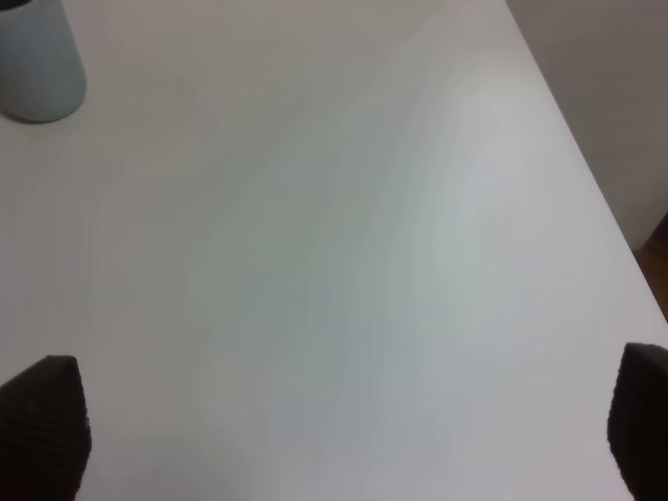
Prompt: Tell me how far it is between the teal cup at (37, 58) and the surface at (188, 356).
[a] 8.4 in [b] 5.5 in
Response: a

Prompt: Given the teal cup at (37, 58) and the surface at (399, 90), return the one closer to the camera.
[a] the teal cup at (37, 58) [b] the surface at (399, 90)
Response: a

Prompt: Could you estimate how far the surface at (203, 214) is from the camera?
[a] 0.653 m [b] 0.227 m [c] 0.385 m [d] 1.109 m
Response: c

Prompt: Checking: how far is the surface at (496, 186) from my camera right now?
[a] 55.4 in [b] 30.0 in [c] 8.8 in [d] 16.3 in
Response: d

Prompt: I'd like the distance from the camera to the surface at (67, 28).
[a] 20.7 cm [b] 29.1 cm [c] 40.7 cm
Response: c

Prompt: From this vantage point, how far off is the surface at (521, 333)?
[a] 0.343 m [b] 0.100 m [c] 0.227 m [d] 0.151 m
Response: a

